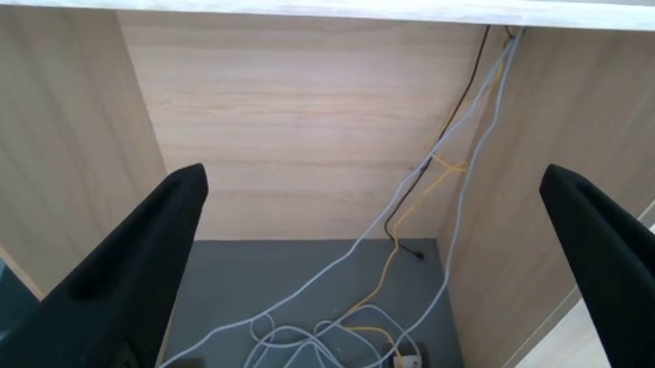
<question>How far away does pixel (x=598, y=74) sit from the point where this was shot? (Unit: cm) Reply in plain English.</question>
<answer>Pixel (x=598, y=74) lies at roughly 64.7 cm from the camera.</answer>
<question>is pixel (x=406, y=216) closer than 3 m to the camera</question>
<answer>Yes.</answer>
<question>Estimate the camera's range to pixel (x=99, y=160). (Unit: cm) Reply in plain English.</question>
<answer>The distance between the lens and pixel (x=99, y=160) is 77.6 cm.</answer>
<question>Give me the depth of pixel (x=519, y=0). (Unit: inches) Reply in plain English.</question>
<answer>The estimated depth of pixel (x=519, y=0) from the camera is 10.8 in.</answer>
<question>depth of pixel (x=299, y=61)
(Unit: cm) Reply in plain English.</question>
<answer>Along the camera's viewing axis, pixel (x=299, y=61) is 93.5 cm out.</answer>
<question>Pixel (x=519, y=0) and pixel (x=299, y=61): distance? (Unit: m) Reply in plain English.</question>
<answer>Going straight from pixel (x=519, y=0) to pixel (x=299, y=61) covers 0.697 m.</answer>
